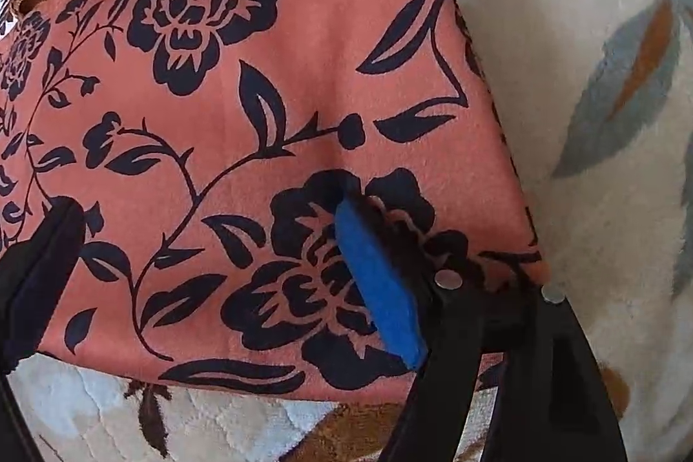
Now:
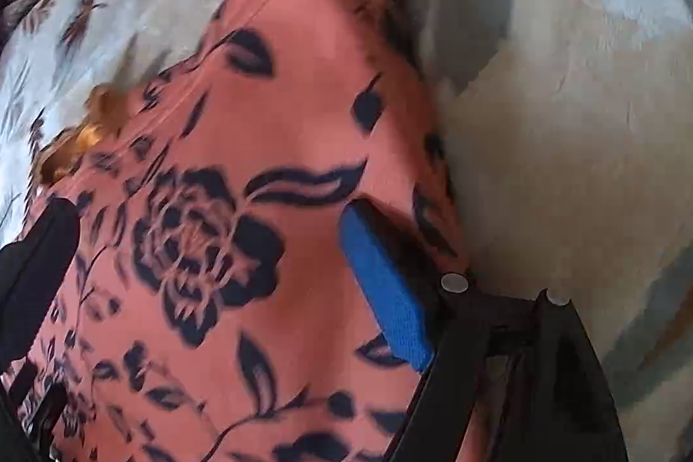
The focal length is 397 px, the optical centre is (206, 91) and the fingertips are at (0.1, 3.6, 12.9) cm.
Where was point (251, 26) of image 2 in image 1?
out of view
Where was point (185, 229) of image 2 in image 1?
out of view
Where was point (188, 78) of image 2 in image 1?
out of view
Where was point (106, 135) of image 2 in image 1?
out of view
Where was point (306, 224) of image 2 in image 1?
out of view
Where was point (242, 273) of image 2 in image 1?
[245, 10]
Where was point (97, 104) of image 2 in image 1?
out of view
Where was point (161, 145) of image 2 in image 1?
out of view
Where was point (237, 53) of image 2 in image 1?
out of view
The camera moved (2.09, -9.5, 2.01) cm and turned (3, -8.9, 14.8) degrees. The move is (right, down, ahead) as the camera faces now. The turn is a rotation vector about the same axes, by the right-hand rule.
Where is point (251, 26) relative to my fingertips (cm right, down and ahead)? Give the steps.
Same point in image 1: out of view, so can't triangulate
Depth: about 15.4 cm
Right of the camera = (x - centre x) * depth / focal length = (251 - 206) * 15.4 / 397 = 1.7 cm
Down from the camera = (y - centre y) * depth / focal length = (26 - 91) * 15.4 / 397 = -2.5 cm
From the fingertips = (right, down, depth) - fingertips = (1.7, -2.5, 15.4) - (0.1, 3.6, 12.9) = (1.6, -6.1, 2.5) cm
Between the fingers? no
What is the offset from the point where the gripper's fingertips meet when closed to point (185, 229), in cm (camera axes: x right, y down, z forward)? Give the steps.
Same point in image 1: out of view, so can't triangulate
Depth: about 15.6 cm
Right of the camera: about -0.9 cm
Down from the camera: about 5.6 cm
From the fingertips = (right, down, depth) - fingertips = (-0.9, 5.6, 15.6) - (0.1, 3.6, 12.9) = (-1.0, 2.0, 2.7) cm
Between the fingers? no
